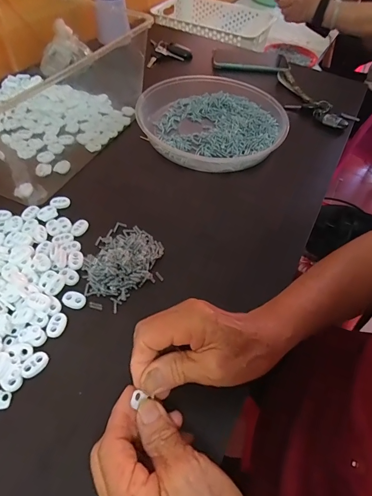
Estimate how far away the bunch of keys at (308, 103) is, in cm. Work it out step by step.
Edges: (277, 74), (347, 126)
Actual span ≈ 16.7 cm
Span in the image = sqrt((347 - 277)^2 + (126 - 74)^2) = 87 px
Focal length ≈ 330 px
Depth = focal length * actual span / span in the image = 330 * 16.7 / 87 = 63.3 cm
